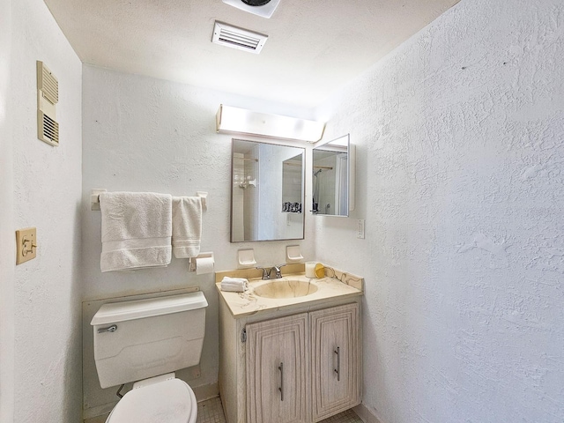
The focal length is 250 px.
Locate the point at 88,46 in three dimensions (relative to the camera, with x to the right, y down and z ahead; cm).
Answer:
(-99, -85, 128)

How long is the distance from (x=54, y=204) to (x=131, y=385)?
1.22 metres

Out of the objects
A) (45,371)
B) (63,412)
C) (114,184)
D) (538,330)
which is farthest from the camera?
(114,184)

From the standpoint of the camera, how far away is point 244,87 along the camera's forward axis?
67.3 inches

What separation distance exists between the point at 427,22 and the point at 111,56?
1610mm

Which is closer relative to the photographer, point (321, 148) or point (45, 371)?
point (45, 371)

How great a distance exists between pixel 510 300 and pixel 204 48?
1725mm

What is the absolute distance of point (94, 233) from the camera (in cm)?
146

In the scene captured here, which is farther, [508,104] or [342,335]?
[342,335]

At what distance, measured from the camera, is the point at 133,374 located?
1384mm

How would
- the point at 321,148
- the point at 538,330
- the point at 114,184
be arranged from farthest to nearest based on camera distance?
the point at 321,148, the point at 114,184, the point at 538,330

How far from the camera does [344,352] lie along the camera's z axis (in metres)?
1.48

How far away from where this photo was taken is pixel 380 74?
4.63 ft

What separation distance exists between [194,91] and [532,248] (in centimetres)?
190

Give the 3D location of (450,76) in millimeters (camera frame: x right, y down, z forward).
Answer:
(713, -571, 1053)

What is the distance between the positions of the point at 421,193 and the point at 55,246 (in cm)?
168

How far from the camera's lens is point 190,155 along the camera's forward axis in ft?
5.48

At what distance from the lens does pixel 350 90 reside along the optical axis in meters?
1.65

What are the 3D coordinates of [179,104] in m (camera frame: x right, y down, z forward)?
(-0.68, -0.70, 1.64)

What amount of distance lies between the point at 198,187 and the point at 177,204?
0.21m

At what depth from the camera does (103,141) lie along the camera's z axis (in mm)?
1471

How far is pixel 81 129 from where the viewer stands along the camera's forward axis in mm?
1414

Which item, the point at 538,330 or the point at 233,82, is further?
the point at 233,82
